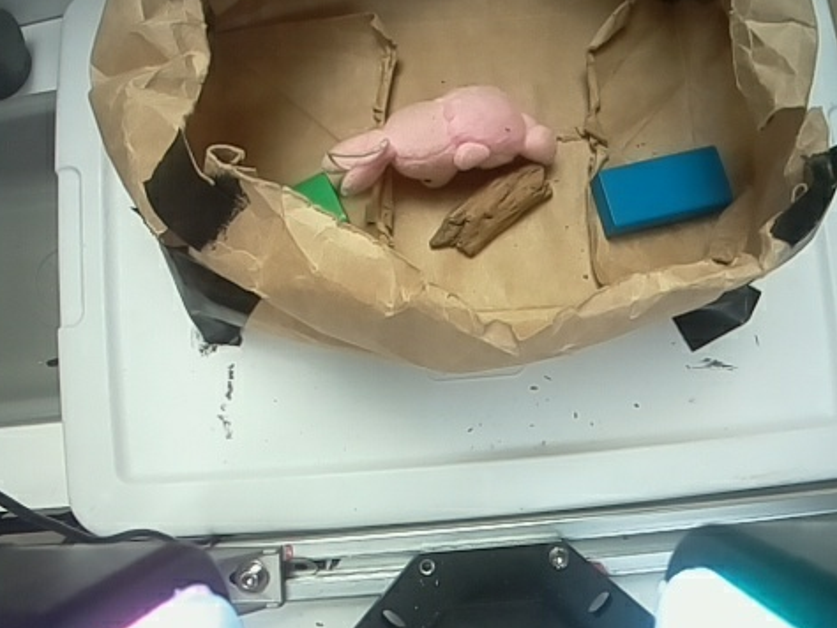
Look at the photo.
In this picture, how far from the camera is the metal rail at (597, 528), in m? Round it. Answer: 0.27
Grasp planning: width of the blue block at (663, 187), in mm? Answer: 31
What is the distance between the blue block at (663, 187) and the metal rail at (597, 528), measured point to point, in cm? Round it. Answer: 16
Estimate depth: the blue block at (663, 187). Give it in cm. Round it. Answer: 27
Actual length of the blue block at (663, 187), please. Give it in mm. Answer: 64
